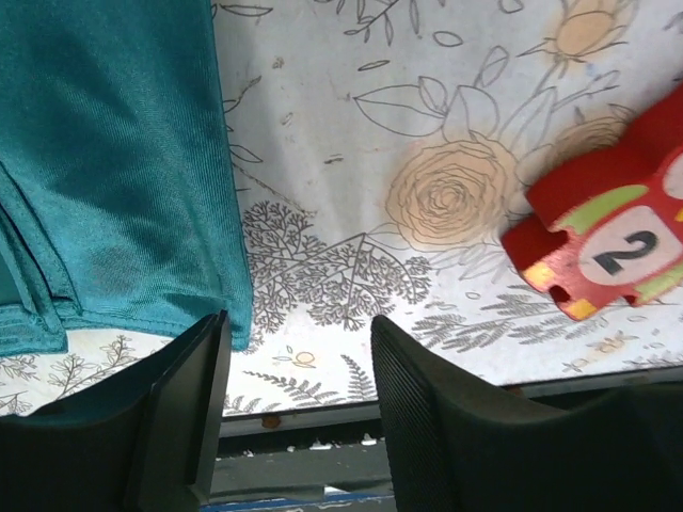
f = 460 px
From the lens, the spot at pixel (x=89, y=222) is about 13.2 cm away.
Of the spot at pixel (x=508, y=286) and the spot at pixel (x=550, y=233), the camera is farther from the spot at pixel (x=508, y=286).
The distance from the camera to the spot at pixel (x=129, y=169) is 12.5 cm.
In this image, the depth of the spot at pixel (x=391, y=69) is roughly 12.0 cm.
